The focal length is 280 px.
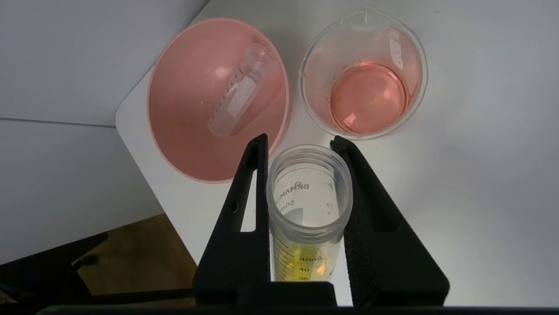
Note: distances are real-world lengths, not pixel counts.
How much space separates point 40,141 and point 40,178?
9.2cm

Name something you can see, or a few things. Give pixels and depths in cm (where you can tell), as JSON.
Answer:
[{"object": "beaker", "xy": [363, 74]}, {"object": "bowl", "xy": [183, 127], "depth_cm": 31.1}]

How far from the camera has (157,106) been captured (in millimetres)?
292

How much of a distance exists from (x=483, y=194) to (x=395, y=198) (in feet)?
0.242

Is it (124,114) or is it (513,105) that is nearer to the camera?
(513,105)

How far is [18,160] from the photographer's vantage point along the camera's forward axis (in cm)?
35.8

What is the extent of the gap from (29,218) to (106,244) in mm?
1279

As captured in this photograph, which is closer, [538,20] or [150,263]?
[538,20]

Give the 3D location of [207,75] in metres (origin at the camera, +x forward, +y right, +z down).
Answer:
(0.321, -0.079, -0.090)

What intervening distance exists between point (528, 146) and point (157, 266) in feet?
5.196

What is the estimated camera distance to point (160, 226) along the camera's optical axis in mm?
1433

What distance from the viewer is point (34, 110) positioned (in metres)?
0.314

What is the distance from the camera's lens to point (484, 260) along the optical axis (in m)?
0.252

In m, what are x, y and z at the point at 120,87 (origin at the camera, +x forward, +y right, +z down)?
(0.372, -0.208, -0.090)

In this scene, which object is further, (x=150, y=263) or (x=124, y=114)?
(x=150, y=263)

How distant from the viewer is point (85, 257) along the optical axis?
1645 mm

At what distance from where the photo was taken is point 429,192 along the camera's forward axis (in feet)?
0.875

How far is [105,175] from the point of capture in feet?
1.738
